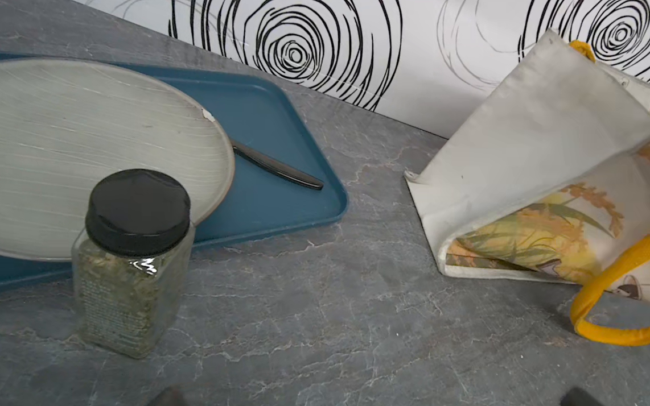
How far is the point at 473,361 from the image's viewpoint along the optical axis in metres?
0.332

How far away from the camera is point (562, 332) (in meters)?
0.396

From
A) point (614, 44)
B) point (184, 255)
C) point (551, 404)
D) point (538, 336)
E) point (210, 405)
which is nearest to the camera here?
point (184, 255)

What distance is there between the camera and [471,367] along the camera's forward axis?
0.327m

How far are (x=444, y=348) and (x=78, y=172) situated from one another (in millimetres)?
321

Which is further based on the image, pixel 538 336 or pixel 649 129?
pixel 538 336

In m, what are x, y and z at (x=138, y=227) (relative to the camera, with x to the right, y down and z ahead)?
(-0.082, 0.010, 0.185)

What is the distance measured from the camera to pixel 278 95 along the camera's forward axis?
48.0cm

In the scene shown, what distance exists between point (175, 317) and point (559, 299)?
0.414 metres

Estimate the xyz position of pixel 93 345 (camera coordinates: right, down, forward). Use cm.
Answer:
(-13.3, 7.7, 24.9)

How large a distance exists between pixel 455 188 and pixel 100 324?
1.030 feet

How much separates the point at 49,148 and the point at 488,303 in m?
0.405

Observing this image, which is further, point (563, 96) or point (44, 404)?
point (563, 96)

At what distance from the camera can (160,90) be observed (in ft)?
1.255

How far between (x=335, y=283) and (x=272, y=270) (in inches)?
2.15

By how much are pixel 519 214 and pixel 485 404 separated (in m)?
0.157

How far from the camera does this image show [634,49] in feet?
1.791

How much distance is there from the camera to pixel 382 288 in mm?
351

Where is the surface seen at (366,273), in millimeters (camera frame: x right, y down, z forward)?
(41, 61, 356)

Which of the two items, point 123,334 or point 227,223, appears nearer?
point 123,334

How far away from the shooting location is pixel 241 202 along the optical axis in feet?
1.165

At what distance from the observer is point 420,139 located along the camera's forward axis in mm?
567

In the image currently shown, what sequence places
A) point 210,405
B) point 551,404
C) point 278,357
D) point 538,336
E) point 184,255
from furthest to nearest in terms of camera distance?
point 538,336 → point 551,404 → point 278,357 → point 210,405 → point 184,255
